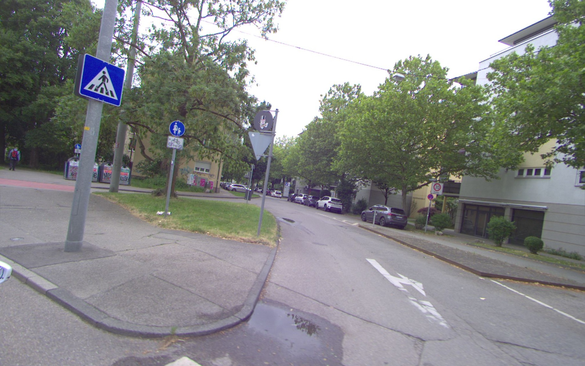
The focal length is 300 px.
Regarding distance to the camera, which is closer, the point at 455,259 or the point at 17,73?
the point at 455,259

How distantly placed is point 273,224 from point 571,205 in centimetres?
1909

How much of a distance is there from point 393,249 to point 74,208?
10588 mm

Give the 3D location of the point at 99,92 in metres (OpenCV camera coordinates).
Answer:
(-3.02, -1.47, 4.67)

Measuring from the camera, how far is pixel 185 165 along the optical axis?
35161 mm

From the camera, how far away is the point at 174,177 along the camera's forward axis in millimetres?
13568

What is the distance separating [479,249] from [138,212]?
54.7 ft

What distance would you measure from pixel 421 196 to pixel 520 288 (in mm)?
36281

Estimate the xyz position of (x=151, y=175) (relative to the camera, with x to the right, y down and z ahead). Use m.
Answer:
(-14.44, -1.51, 30.43)

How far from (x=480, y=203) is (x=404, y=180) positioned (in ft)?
20.5

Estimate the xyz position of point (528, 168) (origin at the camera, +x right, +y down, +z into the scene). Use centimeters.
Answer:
(1683, -154, 2160)

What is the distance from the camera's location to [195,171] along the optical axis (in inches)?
1406

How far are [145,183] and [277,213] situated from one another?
16076 mm

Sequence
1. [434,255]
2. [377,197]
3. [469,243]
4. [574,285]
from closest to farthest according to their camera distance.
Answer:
[574,285]
[434,255]
[469,243]
[377,197]

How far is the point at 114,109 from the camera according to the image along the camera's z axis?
4.84m

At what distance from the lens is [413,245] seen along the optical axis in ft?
39.9

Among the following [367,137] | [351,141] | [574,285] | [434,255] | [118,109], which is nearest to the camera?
[118,109]

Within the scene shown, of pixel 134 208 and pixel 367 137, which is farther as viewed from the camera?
pixel 367 137

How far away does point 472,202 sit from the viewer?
83.7ft

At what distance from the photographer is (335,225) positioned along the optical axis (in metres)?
17.2

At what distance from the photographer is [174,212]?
10.2 metres

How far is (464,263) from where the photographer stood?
361 inches

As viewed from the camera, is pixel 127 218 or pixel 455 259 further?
pixel 455 259
